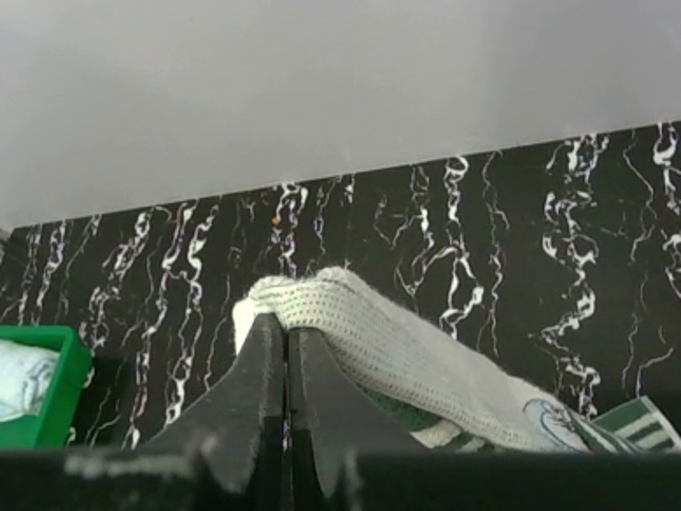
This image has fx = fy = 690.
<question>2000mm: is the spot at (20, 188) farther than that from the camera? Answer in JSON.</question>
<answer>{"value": false}</answer>
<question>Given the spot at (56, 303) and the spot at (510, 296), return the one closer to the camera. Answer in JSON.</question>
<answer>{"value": "spot at (510, 296)"}</answer>
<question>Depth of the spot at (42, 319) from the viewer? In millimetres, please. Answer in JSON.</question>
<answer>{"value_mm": 954}</answer>
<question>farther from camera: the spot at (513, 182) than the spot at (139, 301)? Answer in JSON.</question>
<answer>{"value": false}</answer>
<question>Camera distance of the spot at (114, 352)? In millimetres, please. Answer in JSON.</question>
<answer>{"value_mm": 872}</answer>
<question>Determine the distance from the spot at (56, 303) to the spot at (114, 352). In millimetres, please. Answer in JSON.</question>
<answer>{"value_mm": 154}</answer>
